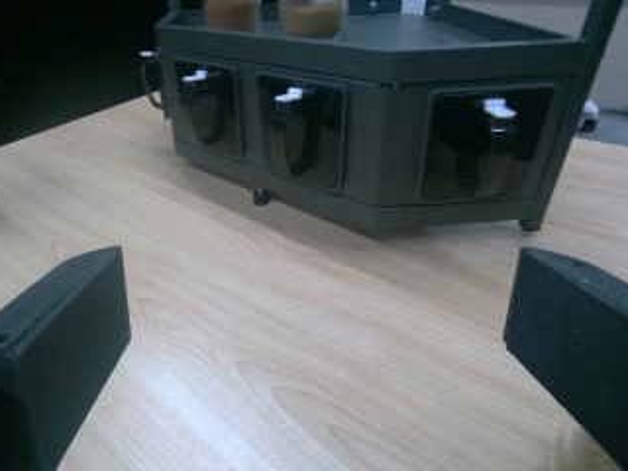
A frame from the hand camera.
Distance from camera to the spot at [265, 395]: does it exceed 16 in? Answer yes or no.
No

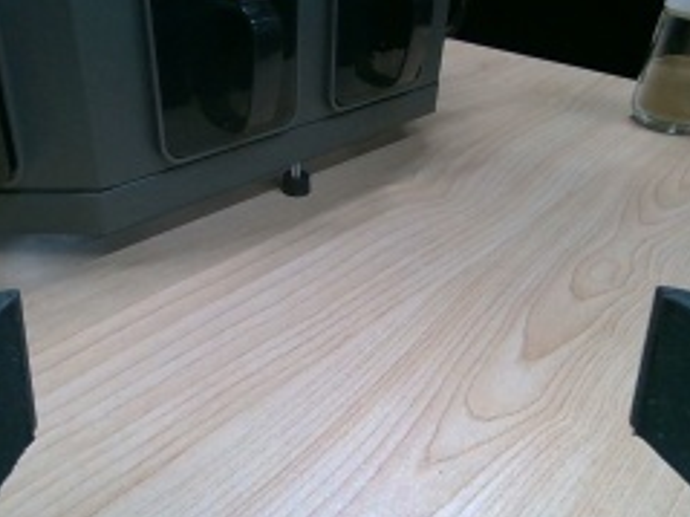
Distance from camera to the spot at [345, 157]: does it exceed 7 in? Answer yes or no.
Yes

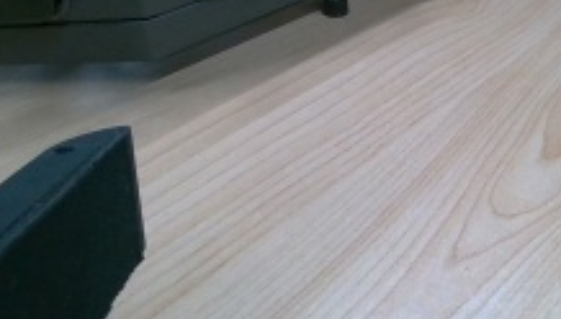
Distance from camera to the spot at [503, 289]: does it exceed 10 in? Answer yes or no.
No

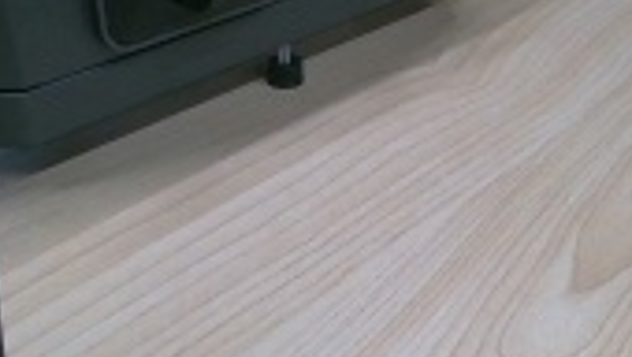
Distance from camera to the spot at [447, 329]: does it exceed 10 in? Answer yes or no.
No

